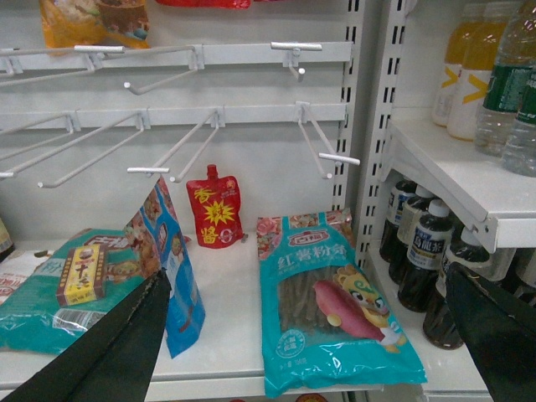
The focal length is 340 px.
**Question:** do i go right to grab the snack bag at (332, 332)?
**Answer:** Yes

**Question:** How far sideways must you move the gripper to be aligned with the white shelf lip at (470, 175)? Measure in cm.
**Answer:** Right 23.6 centimetres

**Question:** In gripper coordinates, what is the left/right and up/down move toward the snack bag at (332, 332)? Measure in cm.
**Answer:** Right 7.1 centimetres, then down 30.7 centimetres

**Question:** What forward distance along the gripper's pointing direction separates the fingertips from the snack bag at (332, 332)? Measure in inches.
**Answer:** Approximately 9.2 inches

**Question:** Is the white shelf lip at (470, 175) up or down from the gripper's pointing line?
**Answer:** Down

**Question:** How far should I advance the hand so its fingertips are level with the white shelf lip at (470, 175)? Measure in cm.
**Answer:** Approximately 30.3 centimetres

